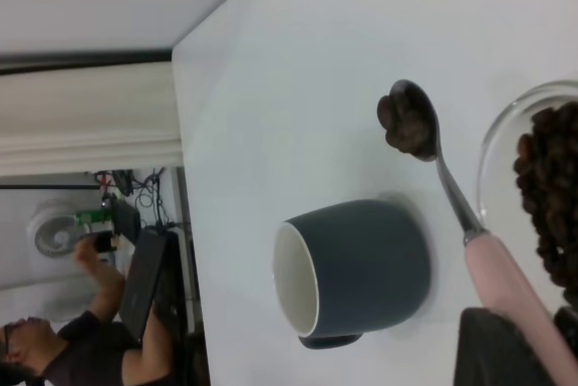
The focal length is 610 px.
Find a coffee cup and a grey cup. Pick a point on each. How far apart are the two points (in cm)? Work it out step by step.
Coffee cup: at (371, 266), depth ~ 39.4 cm
Grey cup: at (351, 267), depth ~ 38.8 cm
Difference across the image ~ 1.3 cm
Depth difference = 39.4 - 38.8 = 0.6 cm
Straight-line distance = sqrt(difference across the image**2 + depth difference**2) = sqrt(1.3**2 + 0.6**2) = 1.4 cm
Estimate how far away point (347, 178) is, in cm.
51.0
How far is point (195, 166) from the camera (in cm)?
94.1
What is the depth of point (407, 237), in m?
0.411
